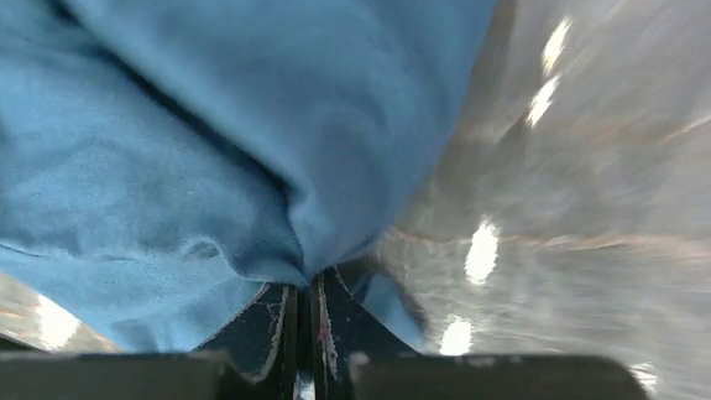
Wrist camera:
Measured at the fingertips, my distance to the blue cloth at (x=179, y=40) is 7.4 centimetres.
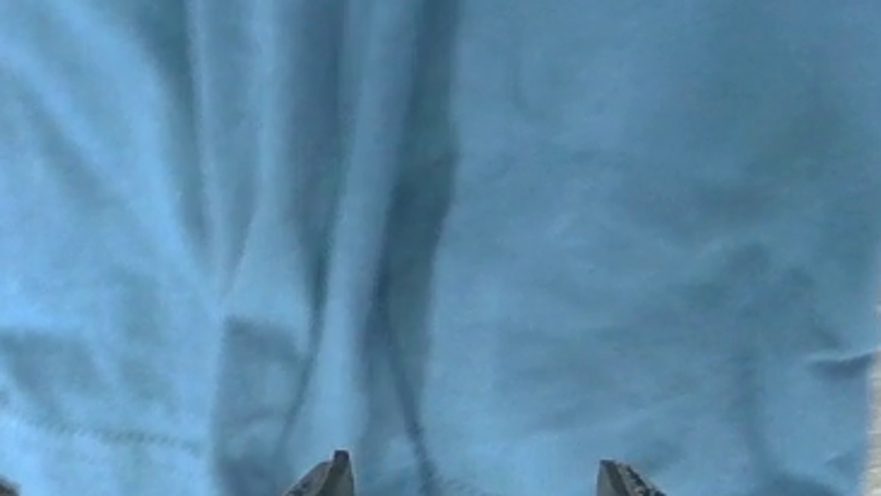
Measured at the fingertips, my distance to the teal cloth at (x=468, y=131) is 6.8 centimetres.
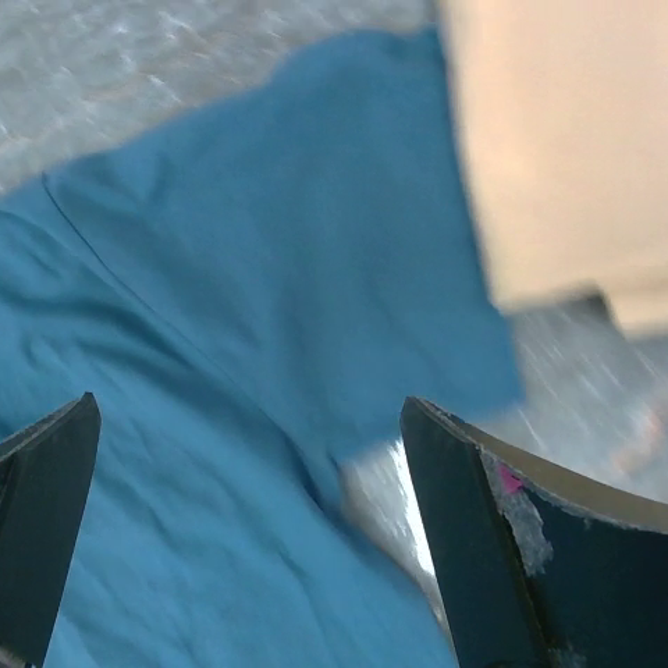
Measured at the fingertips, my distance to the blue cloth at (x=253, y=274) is 12.3 centimetres.
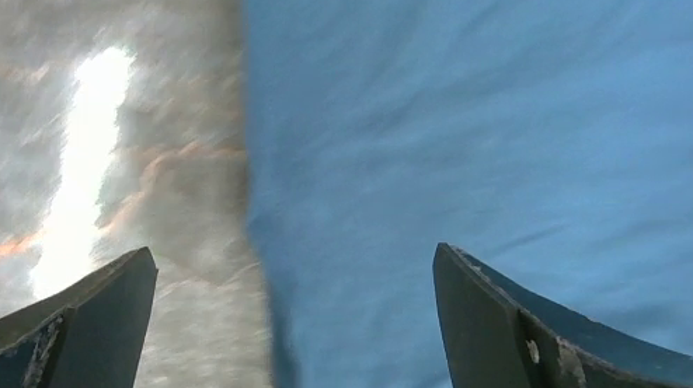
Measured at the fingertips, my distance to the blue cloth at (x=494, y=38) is 14.3 centimetres.
